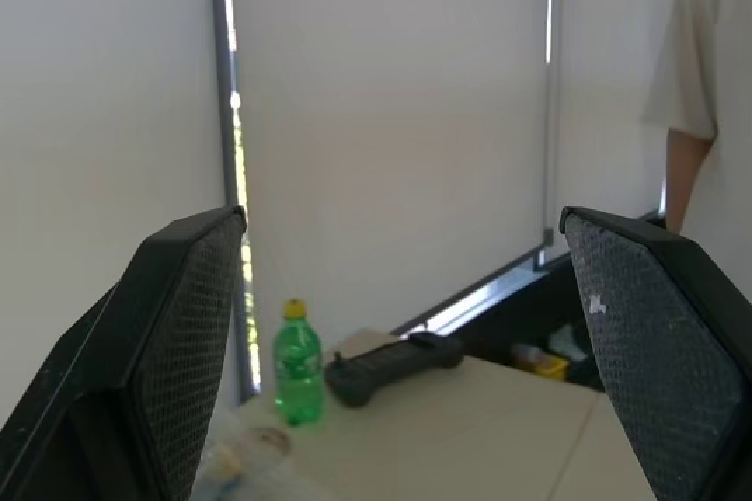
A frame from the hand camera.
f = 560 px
How much is the width of the green bottle?
[A] 0.06 m
[B] 0.10 m
[C] 0.04 m
Answer:
A
How long is the green bottle please?
[A] 0.63 m
[B] 0.32 m
[C] 0.16 m
[D] 0.08 m
Answer:
C
the depth at the green bottle?
[A] 2.43 m
[B] 0.68 m
[C] 1.29 m
Answer:
B
